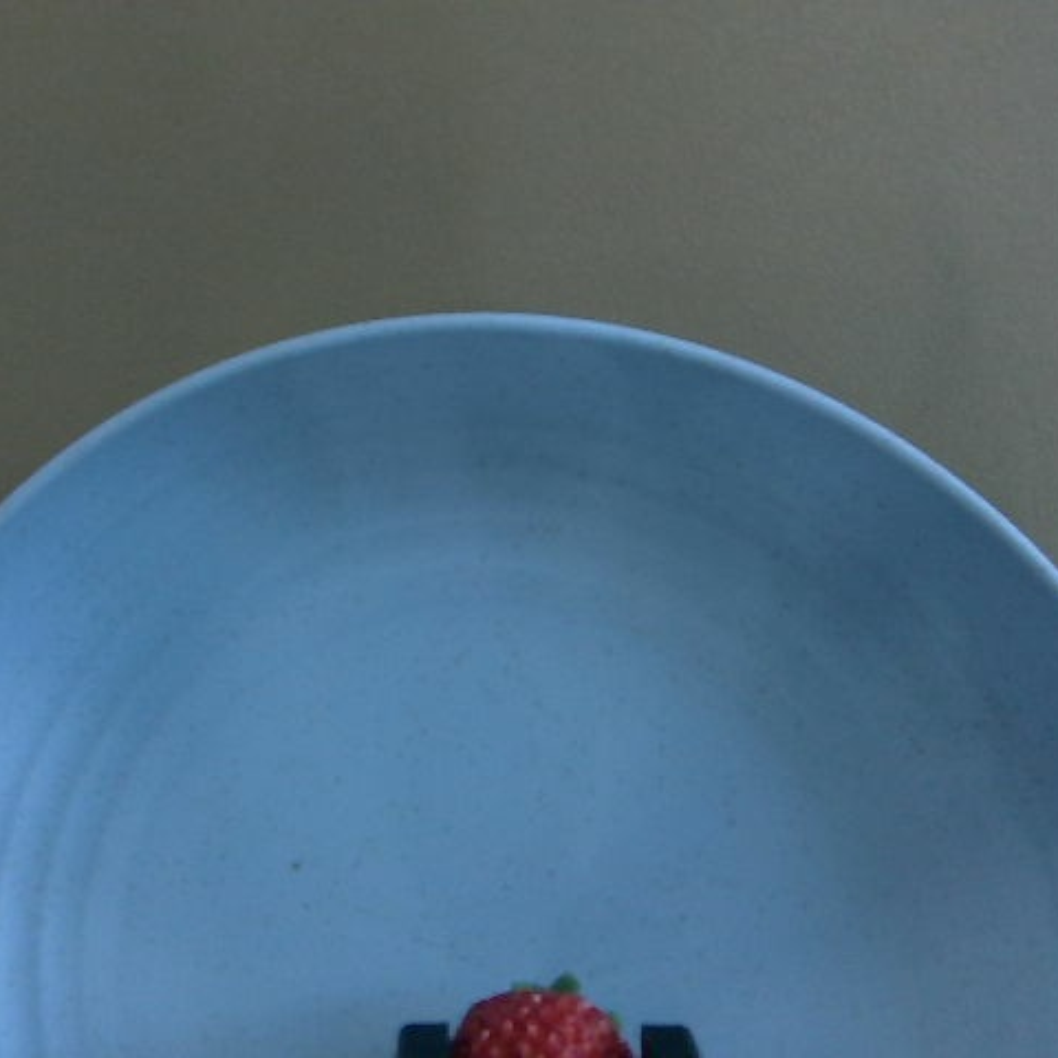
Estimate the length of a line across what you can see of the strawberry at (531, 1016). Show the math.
True span ≈ 1.9 cm
Edge pixels: (466, 1016), (609, 1016)
Apparent span = 609 - 466 = 143 px
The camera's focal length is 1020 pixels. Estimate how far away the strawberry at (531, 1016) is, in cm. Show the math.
Depth = focal length × true span / apparent span = 1020 × 1.9 / 143 = 13.6 cm
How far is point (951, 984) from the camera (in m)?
0.167
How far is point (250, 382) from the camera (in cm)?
16.3
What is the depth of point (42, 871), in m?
0.183
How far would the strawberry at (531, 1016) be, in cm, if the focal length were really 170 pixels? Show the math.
Depth = focal length × true span / apparent span = 170 × 1.9 / 143 = 2.3 cm
